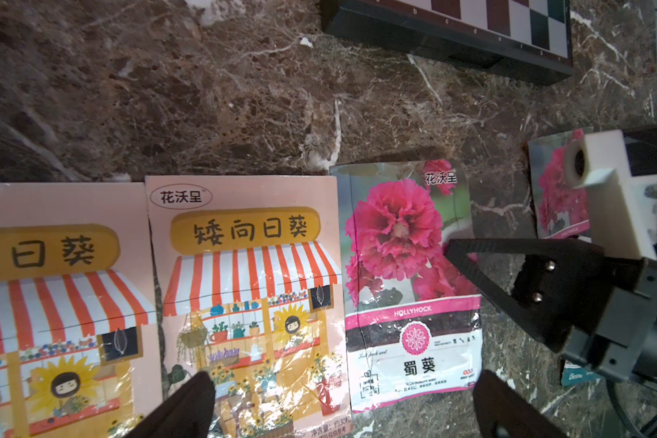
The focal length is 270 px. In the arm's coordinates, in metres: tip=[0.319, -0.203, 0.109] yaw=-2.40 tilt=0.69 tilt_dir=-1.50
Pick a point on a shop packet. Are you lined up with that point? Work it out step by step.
Shop packet: pixel (251, 311)
Going straight down, the gripper lands at: (279, 323)
Offset right in the image ≈ -0.017 m
Offset up in the image ≈ 0.008 m
Image right, in the arm's axes = (cos(yaw), sin(yaw)) = (cos(-2.40), sin(-2.40)) = (-0.737, -0.675)
Image up, in the arm's axes = (-sin(yaw), cos(yaw)) = (0.675, -0.737)
Move = offset right · image right + offset up · image up = -0.017 · (-0.737, -0.675) + 0.008 · (0.675, -0.737) = (0.018, 0.006) m
New position = tip + move = (0.319, -0.203) + (0.018, 0.006) = (0.337, -0.197) m
Length of the move = √(0.018² + 0.006²) = 0.019 m
Lined up (within 0.02 m)? 0.019 < 0.02, so yes
